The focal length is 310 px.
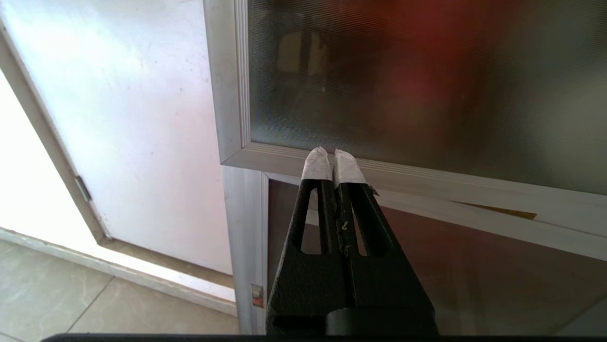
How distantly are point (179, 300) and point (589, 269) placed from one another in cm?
119.6

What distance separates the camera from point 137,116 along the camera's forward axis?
714 millimetres

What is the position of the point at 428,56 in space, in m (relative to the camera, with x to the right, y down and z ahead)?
(0.118, -0.109, 0.293)

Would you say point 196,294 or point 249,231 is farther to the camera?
point 196,294

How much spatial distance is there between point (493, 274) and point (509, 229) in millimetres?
96

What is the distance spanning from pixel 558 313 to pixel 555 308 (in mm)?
13

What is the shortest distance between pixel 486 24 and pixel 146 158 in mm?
781

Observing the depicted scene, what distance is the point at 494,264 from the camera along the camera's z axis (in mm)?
400

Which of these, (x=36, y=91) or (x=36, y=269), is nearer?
(x=36, y=91)

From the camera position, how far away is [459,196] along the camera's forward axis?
1.085 feet

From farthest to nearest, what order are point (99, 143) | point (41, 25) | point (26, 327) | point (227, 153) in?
point (26, 327)
point (99, 143)
point (41, 25)
point (227, 153)

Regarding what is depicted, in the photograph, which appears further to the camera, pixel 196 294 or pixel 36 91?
pixel 196 294

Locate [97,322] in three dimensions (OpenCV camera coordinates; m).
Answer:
(-0.727, 0.531, 1.069)

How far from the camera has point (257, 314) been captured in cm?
66.4

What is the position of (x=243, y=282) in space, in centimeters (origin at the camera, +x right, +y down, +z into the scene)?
(-11.9, 21.6, 59.5)

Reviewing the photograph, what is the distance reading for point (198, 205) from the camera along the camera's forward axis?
84.8 cm

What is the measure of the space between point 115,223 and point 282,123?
0.952 meters

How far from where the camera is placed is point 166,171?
0.799 metres

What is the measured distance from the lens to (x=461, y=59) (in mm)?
285

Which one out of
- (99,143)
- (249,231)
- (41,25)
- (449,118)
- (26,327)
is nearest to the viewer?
(449,118)

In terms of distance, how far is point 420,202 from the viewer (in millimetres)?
366

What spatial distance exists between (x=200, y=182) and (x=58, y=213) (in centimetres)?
63.8

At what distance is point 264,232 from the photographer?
1.585ft
